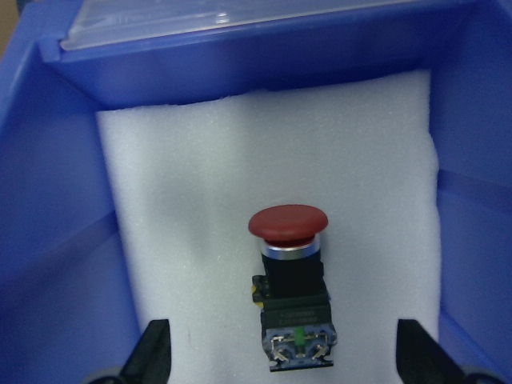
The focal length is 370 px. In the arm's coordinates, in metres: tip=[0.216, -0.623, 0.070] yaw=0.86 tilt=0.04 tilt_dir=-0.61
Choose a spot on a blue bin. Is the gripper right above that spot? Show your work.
Blue bin: pixel (68, 319)
Where the gripper would land: (284, 308)
Offset right in the picture ≈ -0.089 m
Offset up in the picture ≈ 0.009 m (measured in the arm's xy plane; from this camera angle, the point appears below the landing spot)
Picture right, in the arm's axes = (cos(yaw), sin(yaw)) = (cos(0.86), sin(0.86)) = (0.652, 0.758)
Picture up, in the arm's axes = (-sin(yaw), cos(yaw)) = (-0.758, 0.652)
Move = offset right × picture right + offset up × picture up = -0.089 × (0.652, 0.758) + 0.009 × (-0.758, 0.652) = (-0.065, -0.062) m
Goal = tip + move = (0.216, -0.623) + (-0.065, -0.062) = (0.151, -0.685) m
Length of the move = √((-0.065)² + (-0.062)²) = 0.090 m
Lined up (within 0.02 m)? 0.090 ≥ 0.02, so no
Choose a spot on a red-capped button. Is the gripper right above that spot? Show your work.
Red-capped button: pixel (285, 226)
Where the gripper would land: (284, 308)
Offset right in the picture ≈ 0.001 m
Offset up in the picture ≈ 0.040 m
Picture right, in the arm's axes = (cos(yaw), sin(yaw)) = (cos(0.86), sin(0.86)) = (0.652, 0.758)
Picture up, in the arm's axes = (-sin(yaw), cos(yaw)) = (-0.758, 0.652)
Move = offset right × picture right + offset up × picture up = 0.001 × (0.652, 0.758) + 0.040 × (-0.758, 0.652) = (-0.030, 0.027) m
Goal = tip + move = (0.216, -0.623) + (-0.030, 0.027) = (0.186, -0.596) m
Length of the move = √((-0.030)² + 0.027²) = 0.040 m
Lined up (within 0.02 m)? 0.040 ≥ 0.02, so no
